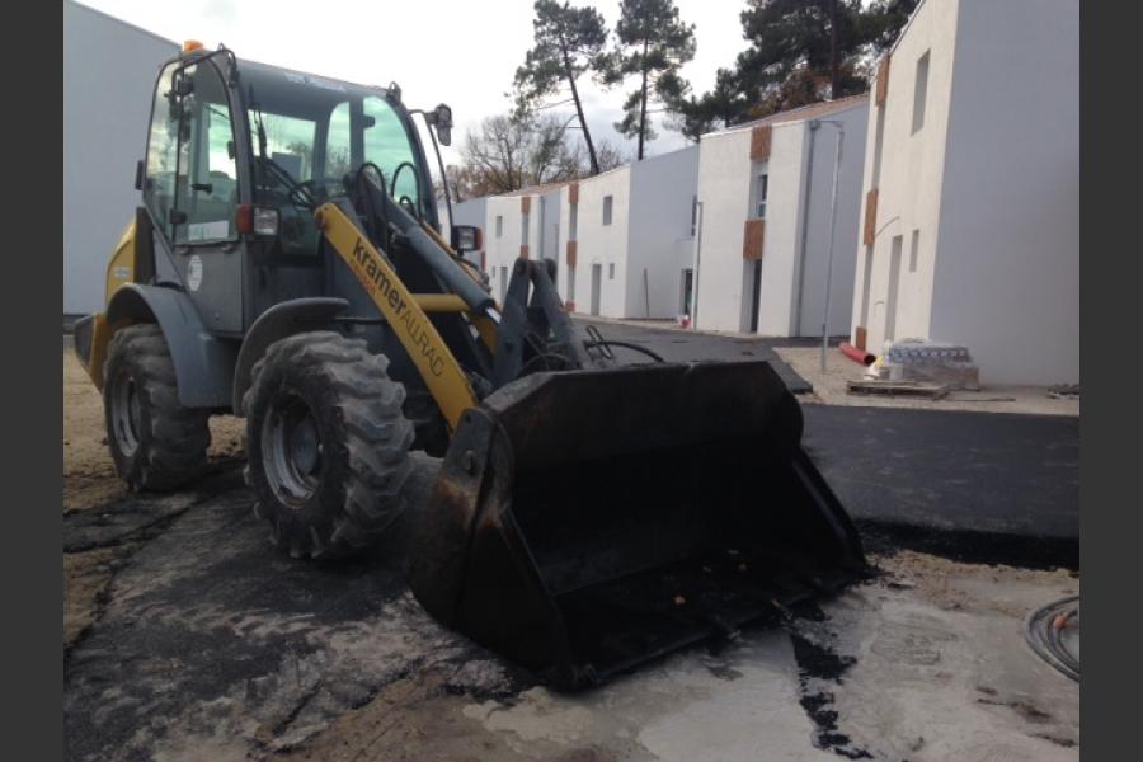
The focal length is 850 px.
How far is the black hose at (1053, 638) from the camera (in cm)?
388.7
